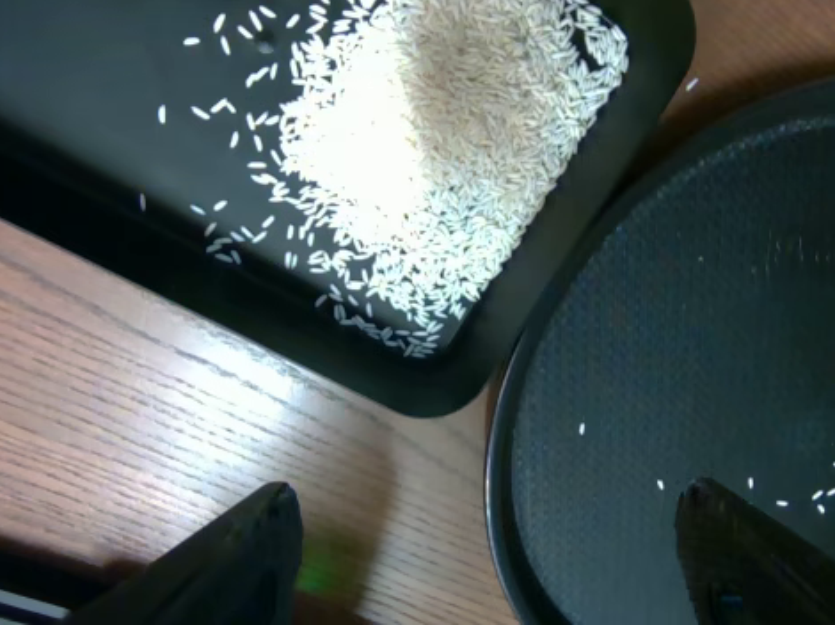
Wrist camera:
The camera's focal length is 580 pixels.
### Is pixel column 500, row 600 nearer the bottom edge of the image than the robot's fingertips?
Yes.

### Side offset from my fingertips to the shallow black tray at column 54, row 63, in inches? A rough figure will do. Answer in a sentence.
To line the gripper up with the shallow black tray at column 54, row 63, it needs to move 6 inches left.

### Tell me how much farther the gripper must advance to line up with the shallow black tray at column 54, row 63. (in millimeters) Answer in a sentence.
The forward distance from the fingertips along the approach axis to the shallow black tray at column 54, row 63 is 153 millimeters.

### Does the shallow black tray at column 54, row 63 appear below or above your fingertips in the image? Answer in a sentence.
The shallow black tray at column 54, row 63 appears above the fingertips in the image.

